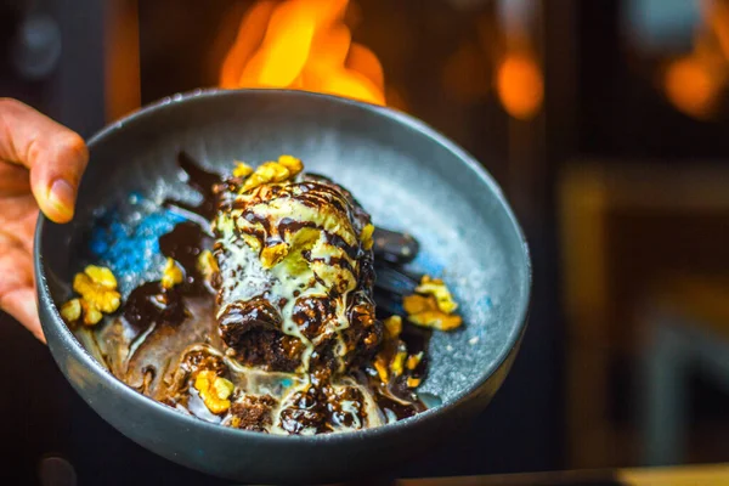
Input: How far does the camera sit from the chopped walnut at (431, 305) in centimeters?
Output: approximately 52.8 cm
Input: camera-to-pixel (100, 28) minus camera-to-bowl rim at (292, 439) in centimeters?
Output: approximately 26.7 cm
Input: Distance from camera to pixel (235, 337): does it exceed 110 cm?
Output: no
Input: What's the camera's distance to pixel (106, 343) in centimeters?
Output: approximately 48.7 cm
